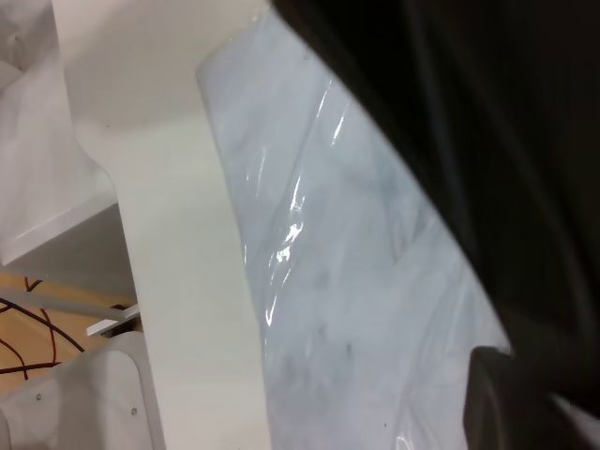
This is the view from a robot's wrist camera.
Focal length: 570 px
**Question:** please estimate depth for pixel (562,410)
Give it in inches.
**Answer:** About 4.5 inches

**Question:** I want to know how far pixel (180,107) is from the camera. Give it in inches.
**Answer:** About 15.2 inches

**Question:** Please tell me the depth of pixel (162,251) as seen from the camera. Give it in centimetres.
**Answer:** About 36.4 centimetres

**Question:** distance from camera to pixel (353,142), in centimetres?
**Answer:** About 32.1 centimetres

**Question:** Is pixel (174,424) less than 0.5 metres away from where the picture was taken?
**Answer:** Yes

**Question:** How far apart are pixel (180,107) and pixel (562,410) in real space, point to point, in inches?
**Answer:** About 12.8 inches

